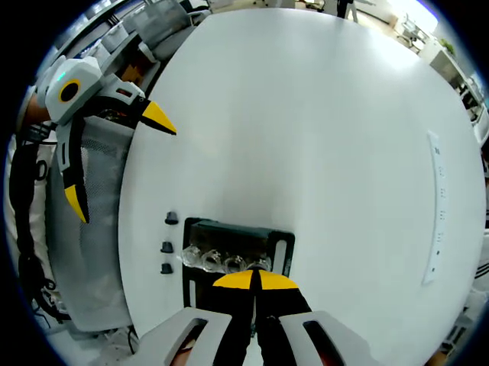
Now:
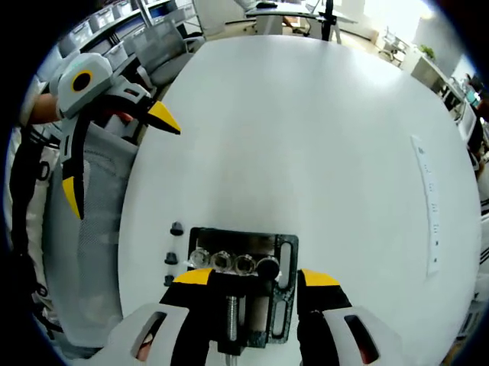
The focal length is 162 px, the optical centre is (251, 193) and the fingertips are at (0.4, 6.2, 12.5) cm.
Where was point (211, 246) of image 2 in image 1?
[202, 244]
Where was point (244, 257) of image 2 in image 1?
[234, 259]
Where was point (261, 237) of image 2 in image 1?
[254, 237]
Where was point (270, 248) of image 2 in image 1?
[262, 249]
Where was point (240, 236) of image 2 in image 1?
[231, 235]
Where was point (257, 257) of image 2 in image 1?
[247, 258]
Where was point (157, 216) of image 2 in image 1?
[153, 204]
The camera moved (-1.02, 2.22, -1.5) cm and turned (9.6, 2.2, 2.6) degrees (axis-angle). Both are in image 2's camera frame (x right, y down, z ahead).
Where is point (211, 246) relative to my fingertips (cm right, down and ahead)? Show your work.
In image 1: (202, 244)
Lens distortion: small
With the camera's turn undone = (202, 244) rotated by (-9.6, -2.2, -2.6) degrees = (194, 279)
Parallax in y = 279 - 246 = 33 px
Pixels from centre = 279 - 193 = 86 px
Depth = (focal length * move down - pixels from centre * move ahead) / parallax = (162 * 2.22 - 86 * (-1.5)) / 33 = (359.64 - (-129)) / 33 = 488.64 / 33 = 14.8 cm
Right of the camera ~ -3.9 cm
Down from the camera ~ 5.1 cm
Offset = (right, down, depth) - fingertips = (-3.9, 5.1, 14.8) - (0.4, 6.2, 12.5) = (-4.3, -1.1, 2.3) cm
Would closing now pinch that exact spot? no
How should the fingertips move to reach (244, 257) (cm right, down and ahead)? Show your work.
In image 1: (234, 259)
Lens distortion: small
With the camera's turn undone = (234, 259) rotated by (-9.6, -2.2, -2.6) degrees = (230, 295)
Parallax in y = 295 - 257 = 38 px
Pixels from centre = 295 - 193 = 102 px
Depth = (focal length * move down - pixels from centre * move ahead) / parallax = (162 * 2.22 - 102 * (-1.5)) / 38 = (359.64 - (-153)) / 38 = 512.64 / 38 = 13.5 cm
Right of the camera ~ -0.7 cm
Down from the camera ~ 5.6 cm
Offset = (right, down, depth) - fingertips = (-0.7, 5.6, 13.5) - (0.4, 6.2, 12.5) = (-1.1, -0.6, 1.0) cm
Would closing now pinch that exact spot? maybe
